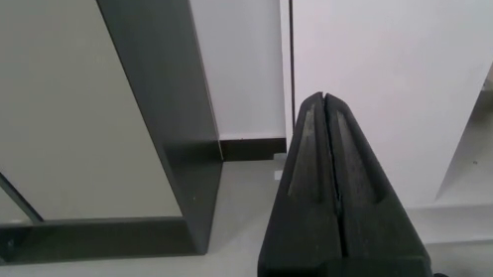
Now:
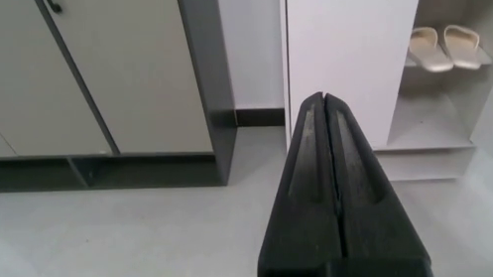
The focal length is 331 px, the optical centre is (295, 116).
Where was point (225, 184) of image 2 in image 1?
[204, 251]
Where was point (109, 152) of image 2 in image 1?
[27, 221]
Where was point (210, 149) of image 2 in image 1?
[176, 209]
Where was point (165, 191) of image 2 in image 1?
[119, 263]
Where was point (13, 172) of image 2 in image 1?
out of view
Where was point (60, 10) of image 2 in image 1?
out of view
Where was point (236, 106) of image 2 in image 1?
[220, 136]
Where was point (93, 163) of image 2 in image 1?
[13, 228]
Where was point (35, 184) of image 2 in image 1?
out of view
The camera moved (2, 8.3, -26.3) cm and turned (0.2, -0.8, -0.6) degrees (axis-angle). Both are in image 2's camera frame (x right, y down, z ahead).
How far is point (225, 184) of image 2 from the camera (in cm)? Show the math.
Same point in image 1: (204, 251)
Lens distortion: small
Corrected for the turn = (204, 251) rotated by (-0.2, 0.8, 0.6) degrees = (207, 251)
Disparity in y = 251 - 184 = 67 px
Pixels from centre = 251 - 116 = 135 px
Depth = (focal length × move down - pixels from centre × move ahead) / disparity = (331 × 8.3 - 135 × (-26.3)) / 67 = (2747.3 - (-3550.5)) / 67 = 6297.8 / 67 = 94.0 cm
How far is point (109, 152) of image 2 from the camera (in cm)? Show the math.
Same point in image 1: (27, 221)
Lens distortion: small
Corrected for the turn = (27, 221) rotated by (-0.2, 0.8, 0.6) degrees = (33, 218)
Disparity in x = 33 - 109 = -76 px
Pixels from centre = 33 - 295 = -262 px
Depth = (focal length × move right - pixels from centre × move ahead) / disparity = (331 × 2 - (-262) × (-26.3)) / (-76) = (662 - 6890.6) / (-76) = -6228.6 / (-76) = 82.0 cm
